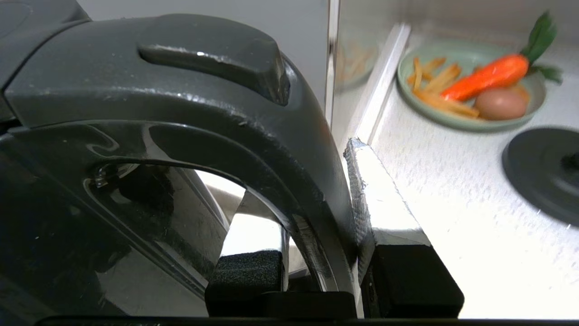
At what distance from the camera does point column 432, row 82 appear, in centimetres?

Point column 432, row 82 sits about 42.5 centimetres away.

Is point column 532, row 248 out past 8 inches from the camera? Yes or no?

yes

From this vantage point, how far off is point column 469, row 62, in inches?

About 17.7 inches from the camera.

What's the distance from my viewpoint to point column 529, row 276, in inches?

Looks like 10.5 inches.

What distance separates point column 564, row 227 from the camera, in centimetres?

The camera is 29.3 centimetres from point column 564, row 227.

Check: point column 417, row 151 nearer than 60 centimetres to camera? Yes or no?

yes

